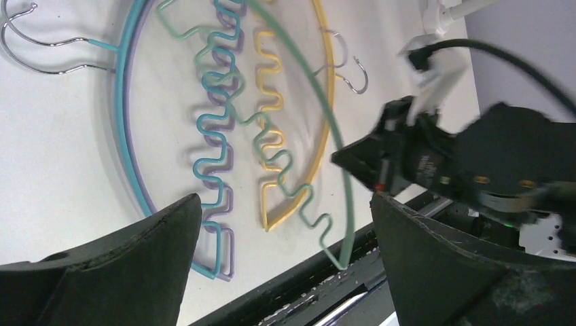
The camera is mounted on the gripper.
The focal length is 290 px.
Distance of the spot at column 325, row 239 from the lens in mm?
417 mm or so.
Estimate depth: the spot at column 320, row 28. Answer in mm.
Depth: 424 mm.
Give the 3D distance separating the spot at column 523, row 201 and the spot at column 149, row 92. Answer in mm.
Straight line: 324 mm.
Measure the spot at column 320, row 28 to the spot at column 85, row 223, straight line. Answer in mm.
About 378 mm apart.
